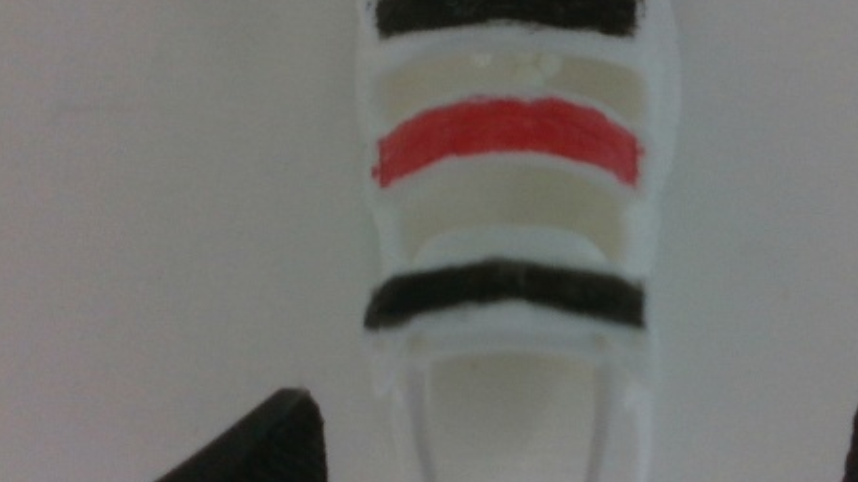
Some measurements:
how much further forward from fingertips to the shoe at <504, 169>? 3.2 centimeters.
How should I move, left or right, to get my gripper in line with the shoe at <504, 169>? Left.
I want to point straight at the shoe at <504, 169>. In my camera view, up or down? Up.
